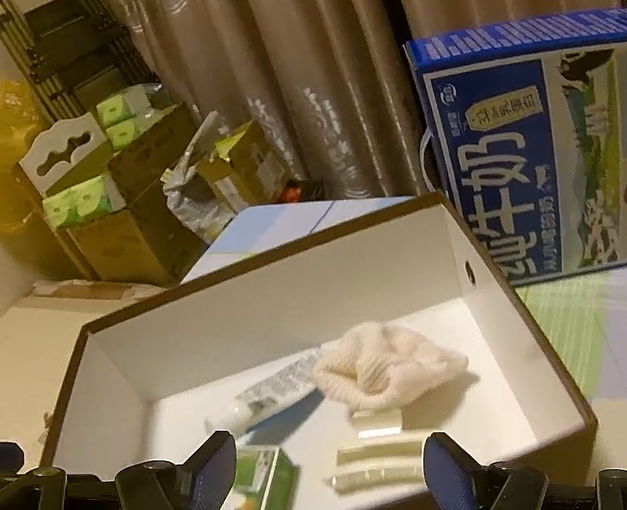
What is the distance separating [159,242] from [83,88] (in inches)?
34.08

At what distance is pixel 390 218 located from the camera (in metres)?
0.404

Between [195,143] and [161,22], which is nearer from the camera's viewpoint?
[195,143]

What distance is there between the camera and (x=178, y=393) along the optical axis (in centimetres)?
48.1

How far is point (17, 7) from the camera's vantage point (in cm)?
147.5

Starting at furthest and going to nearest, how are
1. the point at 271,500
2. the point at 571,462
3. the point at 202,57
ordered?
the point at 202,57 > the point at 271,500 > the point at 571,462

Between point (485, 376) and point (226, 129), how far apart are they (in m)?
1.080

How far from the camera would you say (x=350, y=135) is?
1.705 metres

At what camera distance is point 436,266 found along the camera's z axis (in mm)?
433

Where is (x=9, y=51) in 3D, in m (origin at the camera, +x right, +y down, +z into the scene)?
(-1.091, -0.774, 1.467)

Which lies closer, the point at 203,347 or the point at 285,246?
the point at 285,246

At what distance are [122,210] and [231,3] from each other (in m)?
0.834

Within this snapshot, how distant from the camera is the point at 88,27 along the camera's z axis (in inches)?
66.95

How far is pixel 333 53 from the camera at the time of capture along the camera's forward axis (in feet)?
4.961

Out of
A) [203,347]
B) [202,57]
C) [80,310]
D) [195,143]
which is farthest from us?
[202,57]

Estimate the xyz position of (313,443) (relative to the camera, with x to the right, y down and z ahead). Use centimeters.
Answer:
(-0.1, 15.0, 38.0)

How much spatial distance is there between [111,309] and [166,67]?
1059 mm

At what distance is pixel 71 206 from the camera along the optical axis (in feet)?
3.851

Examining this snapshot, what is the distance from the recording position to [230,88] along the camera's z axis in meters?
1.751

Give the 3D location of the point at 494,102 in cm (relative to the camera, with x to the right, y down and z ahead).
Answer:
(13.1, -11.6, 34.2)

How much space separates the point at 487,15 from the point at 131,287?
48.14 inches

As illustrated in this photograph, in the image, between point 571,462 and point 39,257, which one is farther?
point 39,257

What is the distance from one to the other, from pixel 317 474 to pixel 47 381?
1.032 m
